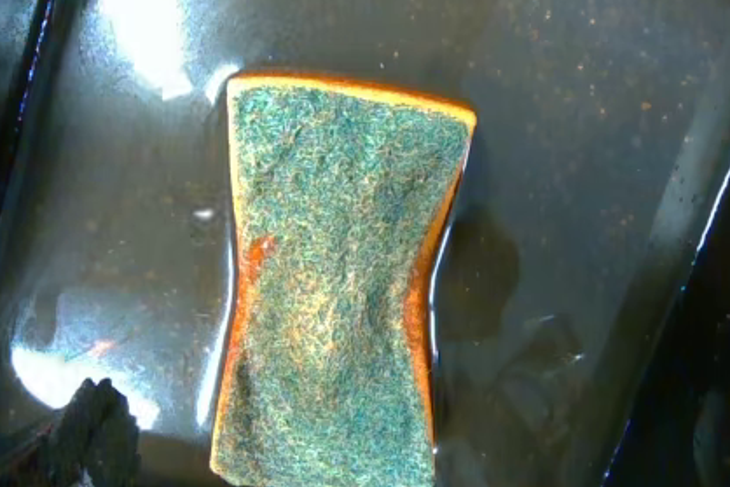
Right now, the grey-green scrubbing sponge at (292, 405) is 4.3 centimetres from the gripper tips.
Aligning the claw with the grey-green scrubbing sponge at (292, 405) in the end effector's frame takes 2.7 centimetres left and 2.2 centimetres down.
